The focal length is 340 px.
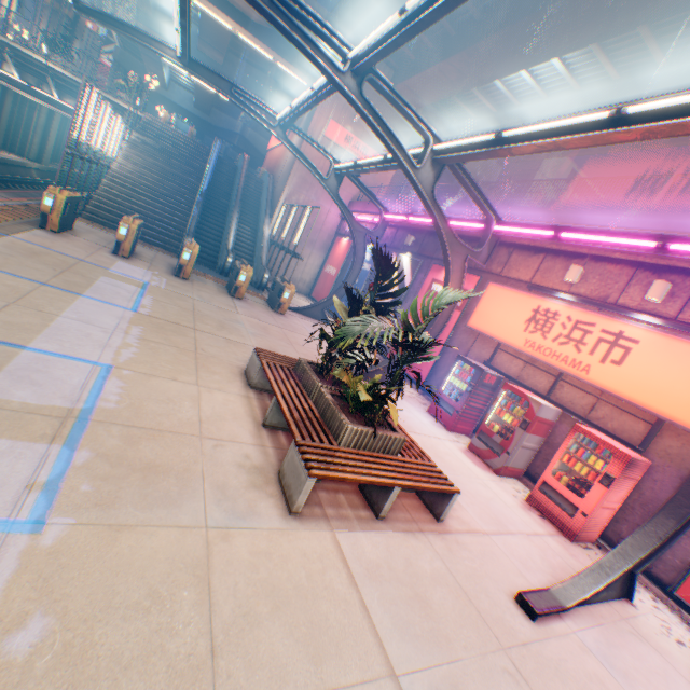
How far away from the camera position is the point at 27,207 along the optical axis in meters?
12.5

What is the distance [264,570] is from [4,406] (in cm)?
327

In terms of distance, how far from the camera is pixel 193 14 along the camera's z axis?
26.8 metres

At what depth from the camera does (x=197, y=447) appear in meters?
4.46

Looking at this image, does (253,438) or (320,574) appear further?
(253,438)

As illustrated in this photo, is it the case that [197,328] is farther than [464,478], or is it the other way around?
[197,328]

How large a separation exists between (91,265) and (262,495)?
8946 mm

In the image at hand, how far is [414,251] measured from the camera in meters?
15.5

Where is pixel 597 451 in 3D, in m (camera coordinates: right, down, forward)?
(5.08, 2.13, 6.93)

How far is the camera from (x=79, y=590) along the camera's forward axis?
2.48 m

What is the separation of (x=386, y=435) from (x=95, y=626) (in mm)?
3779

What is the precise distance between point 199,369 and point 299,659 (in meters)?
4.99

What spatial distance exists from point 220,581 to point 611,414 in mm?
8435

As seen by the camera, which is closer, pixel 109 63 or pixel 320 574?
pixel 320 574

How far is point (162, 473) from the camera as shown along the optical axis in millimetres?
3807

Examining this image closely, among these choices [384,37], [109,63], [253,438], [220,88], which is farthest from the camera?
[109,63]

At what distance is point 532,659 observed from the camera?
3691mm

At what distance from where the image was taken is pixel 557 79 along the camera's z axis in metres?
16.6

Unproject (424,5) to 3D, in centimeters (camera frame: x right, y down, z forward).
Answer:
(125, -534, 543)

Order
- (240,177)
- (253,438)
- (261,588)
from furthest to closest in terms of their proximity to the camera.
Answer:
(240,177), (253,438), (261,588)

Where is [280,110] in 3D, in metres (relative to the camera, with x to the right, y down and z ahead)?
(-6.08, -22.24, 32.72)

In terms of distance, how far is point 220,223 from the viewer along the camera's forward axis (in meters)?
20.5

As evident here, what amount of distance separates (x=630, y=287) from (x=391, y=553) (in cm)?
815
